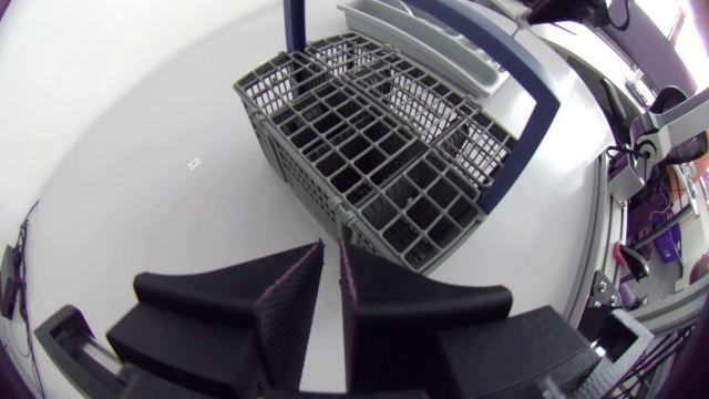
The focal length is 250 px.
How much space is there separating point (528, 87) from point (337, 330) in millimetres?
237

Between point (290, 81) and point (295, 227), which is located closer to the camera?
point (290, 81)

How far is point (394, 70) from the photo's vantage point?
0.688 feet

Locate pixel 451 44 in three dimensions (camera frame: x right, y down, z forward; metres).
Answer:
(0.203, -0.258, 0.396)

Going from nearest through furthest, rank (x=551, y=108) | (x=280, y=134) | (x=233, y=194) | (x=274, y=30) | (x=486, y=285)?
(x=551, y=108) → (x=280, y=134) → (x=486, y=285) → (x=233, y=194) → (x=274, y=30)

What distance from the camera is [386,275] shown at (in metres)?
0.061

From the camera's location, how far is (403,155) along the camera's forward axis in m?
0.166

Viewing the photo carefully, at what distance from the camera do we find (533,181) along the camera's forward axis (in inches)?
11.34

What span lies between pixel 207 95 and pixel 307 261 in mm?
410

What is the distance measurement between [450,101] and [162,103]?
48.4 centimetres

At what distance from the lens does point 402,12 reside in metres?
0.425

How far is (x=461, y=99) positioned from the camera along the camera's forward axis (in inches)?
7.37

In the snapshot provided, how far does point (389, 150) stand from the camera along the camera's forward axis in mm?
177

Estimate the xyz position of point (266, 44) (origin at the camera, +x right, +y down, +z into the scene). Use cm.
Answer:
(-16.3, -28.4, 45.3)

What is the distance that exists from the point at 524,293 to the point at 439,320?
0.281 m

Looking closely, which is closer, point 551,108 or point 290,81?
point 551,108

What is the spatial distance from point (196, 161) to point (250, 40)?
0.330m

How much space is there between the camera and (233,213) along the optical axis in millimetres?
267

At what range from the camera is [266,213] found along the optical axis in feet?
0.878

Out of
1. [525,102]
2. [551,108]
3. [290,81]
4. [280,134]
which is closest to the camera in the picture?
[551,108]

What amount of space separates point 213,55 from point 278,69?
373 millimetres

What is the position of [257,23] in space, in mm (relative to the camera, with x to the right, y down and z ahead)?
(-218, -395, 517)

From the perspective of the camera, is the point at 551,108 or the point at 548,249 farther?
the point at 548,249
